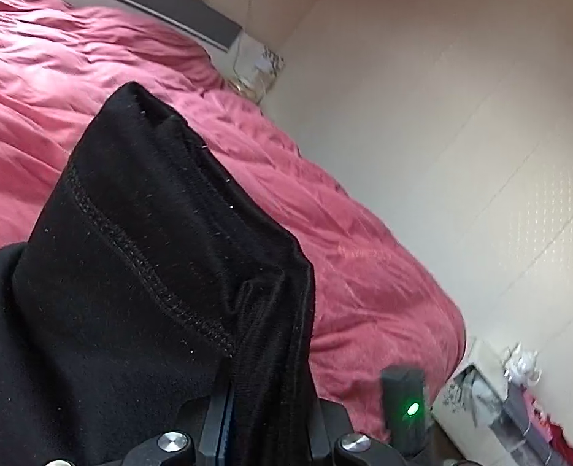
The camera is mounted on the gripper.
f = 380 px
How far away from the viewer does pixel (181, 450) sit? 0.069 m
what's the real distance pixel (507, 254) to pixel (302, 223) 1.438 m
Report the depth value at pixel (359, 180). 2.230 m
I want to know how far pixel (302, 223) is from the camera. 0.820 m
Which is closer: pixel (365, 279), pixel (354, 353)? pixel (354, 353)
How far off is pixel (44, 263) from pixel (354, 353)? 0.522 m
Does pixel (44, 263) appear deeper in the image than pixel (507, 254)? no
